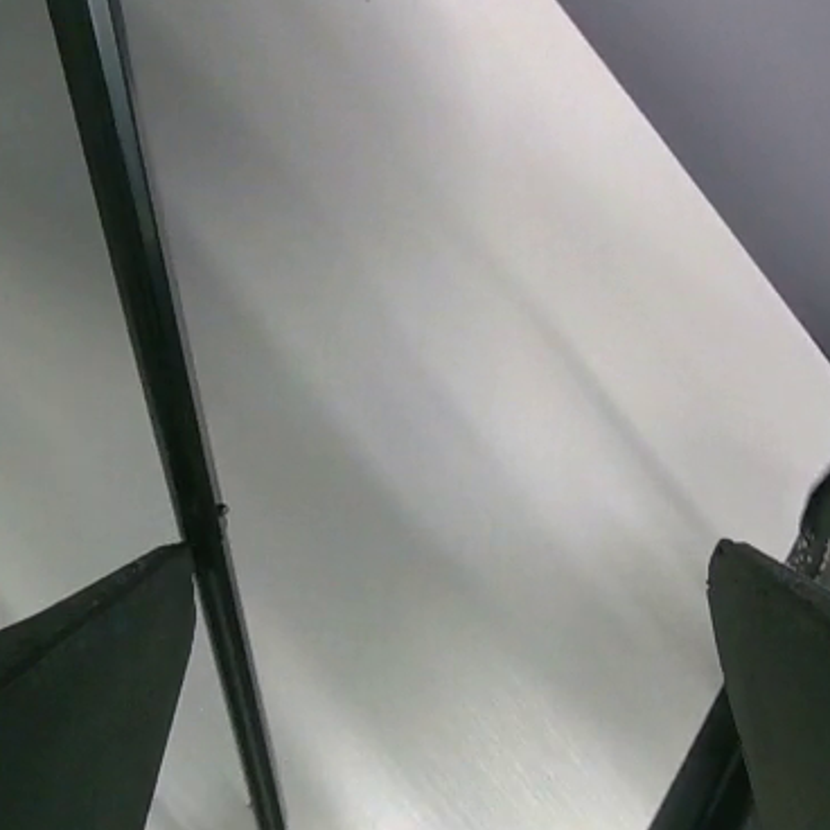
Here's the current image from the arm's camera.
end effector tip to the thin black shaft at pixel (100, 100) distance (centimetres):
9
